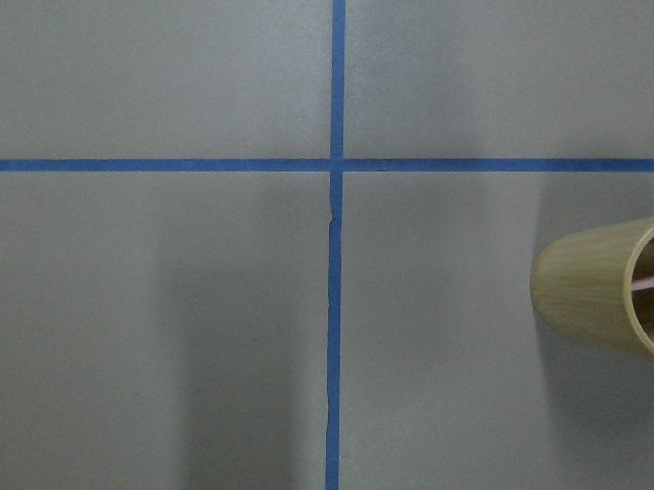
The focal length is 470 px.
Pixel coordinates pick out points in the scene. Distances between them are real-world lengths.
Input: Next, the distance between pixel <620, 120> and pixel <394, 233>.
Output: approx. 7.6 inches
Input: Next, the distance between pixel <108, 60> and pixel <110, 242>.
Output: approx. 5.9 inches
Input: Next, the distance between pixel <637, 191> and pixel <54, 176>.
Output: approx. 18.1 inches
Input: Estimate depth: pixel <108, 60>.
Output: approx. 15.2 inches
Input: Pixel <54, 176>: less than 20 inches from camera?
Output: yes
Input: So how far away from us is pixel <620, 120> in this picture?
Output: approx. 14.2 inches
